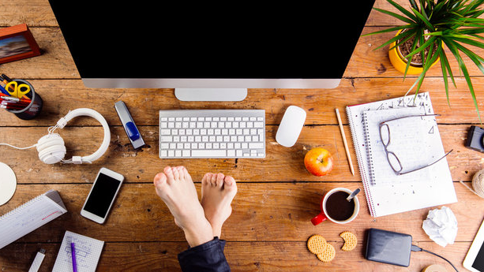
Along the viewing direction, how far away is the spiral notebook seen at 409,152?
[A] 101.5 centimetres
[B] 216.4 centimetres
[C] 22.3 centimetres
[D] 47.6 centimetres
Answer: A
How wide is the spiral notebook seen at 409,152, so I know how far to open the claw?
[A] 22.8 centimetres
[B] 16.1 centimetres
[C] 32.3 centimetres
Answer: A
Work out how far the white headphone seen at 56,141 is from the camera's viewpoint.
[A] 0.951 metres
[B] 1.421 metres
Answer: A
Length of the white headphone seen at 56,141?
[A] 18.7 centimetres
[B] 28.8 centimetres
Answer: A
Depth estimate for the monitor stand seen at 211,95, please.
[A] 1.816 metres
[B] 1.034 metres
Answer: B
